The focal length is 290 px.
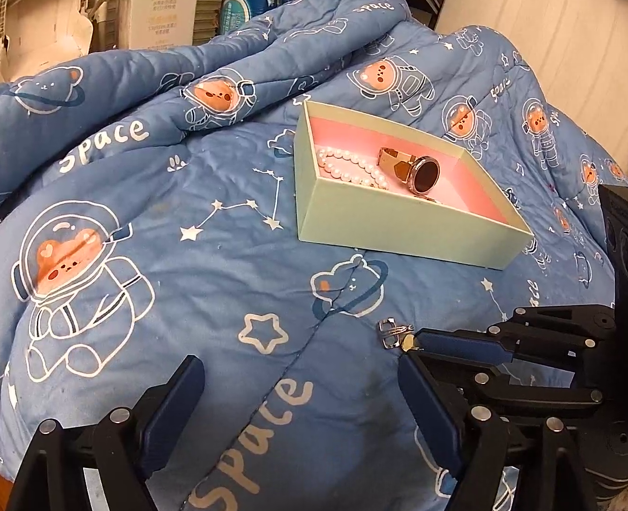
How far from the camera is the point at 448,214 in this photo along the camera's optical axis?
0.17 meters

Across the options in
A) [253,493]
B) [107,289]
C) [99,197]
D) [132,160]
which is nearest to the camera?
[253,493]

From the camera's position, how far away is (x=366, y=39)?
30.1 cm

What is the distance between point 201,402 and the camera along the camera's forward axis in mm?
98

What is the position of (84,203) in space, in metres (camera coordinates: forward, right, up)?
(0.129, -0.137, 0.035)

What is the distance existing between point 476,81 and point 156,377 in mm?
485

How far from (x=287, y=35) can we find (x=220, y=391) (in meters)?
0.43

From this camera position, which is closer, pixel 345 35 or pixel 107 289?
pixel 107 289

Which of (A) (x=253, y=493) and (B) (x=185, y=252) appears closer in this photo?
(A) (x=253, y=493)

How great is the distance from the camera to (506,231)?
189mm

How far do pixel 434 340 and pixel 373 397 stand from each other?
5.1 centimetres

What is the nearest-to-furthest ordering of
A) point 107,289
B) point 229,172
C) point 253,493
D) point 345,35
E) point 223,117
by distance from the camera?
point 253,493
point 107,289
point 229,172
point 223,117
point 345,35

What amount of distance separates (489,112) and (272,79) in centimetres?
32.8

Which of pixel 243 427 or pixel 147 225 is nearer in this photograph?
pixel 243 427

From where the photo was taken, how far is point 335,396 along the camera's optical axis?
0.12m

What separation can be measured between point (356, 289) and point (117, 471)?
148 mm

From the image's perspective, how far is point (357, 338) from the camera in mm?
144

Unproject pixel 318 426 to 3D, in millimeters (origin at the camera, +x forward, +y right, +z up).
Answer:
(106, 2, -72)

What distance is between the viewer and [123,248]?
0.13 meters

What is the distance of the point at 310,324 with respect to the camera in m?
0.14

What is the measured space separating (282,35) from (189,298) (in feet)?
1.28

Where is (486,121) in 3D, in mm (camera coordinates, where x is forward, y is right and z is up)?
(347, 264, 210)

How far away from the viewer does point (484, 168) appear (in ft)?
1.22
